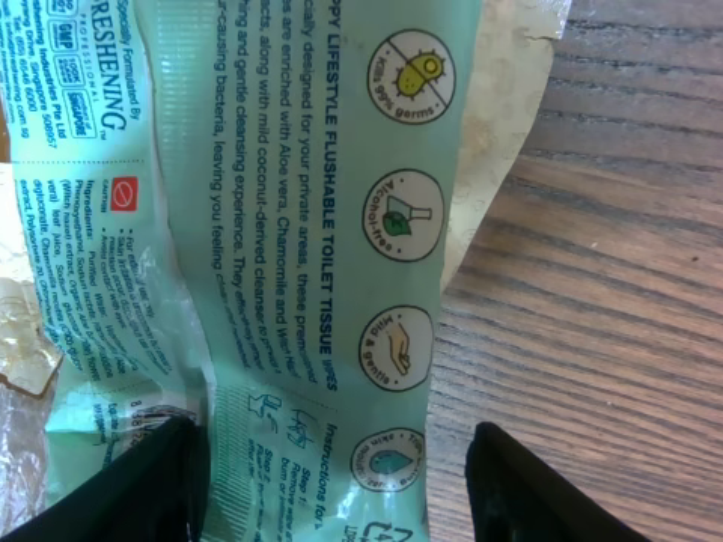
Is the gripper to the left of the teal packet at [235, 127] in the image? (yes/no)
no
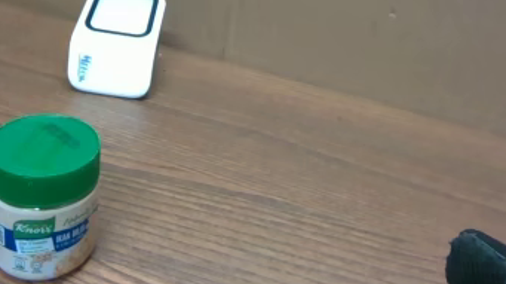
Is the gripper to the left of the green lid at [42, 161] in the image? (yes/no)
no
